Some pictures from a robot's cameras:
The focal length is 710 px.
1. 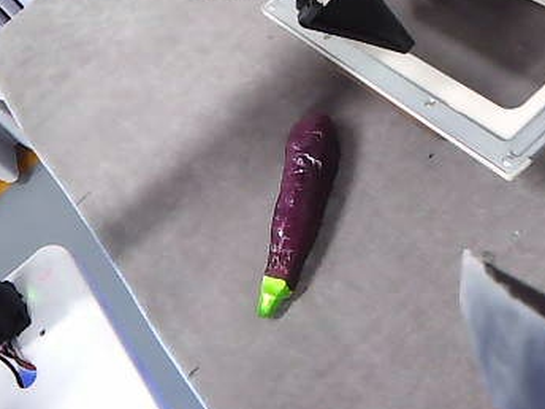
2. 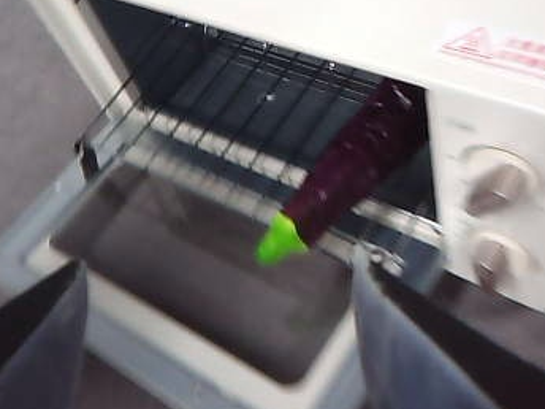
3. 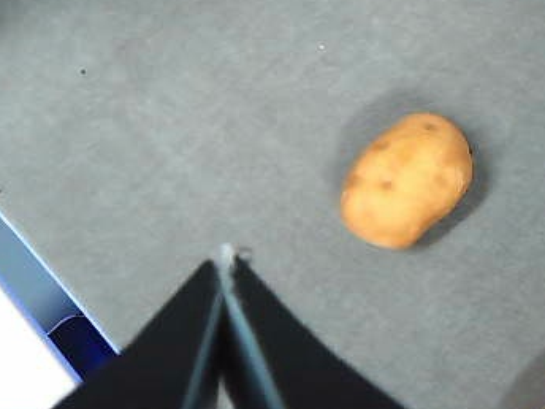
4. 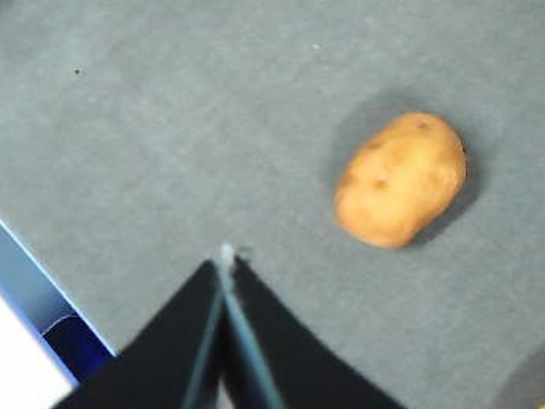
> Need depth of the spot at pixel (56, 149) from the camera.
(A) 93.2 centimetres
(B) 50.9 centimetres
B
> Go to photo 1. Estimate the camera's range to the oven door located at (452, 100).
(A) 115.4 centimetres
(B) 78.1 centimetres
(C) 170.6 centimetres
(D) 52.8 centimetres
D
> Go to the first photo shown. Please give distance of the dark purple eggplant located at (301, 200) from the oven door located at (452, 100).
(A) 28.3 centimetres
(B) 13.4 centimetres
B
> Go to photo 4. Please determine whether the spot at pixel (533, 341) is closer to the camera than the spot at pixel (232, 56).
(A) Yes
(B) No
A
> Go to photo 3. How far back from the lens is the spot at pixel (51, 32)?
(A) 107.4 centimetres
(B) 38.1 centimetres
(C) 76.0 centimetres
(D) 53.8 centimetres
D
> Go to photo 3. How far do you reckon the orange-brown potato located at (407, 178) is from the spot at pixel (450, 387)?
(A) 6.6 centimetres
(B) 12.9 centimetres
B
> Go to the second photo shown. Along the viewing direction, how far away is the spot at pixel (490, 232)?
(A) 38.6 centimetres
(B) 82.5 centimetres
A
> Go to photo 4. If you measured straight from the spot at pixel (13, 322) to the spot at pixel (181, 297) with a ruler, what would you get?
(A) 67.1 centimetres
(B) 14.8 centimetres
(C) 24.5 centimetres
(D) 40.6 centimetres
D
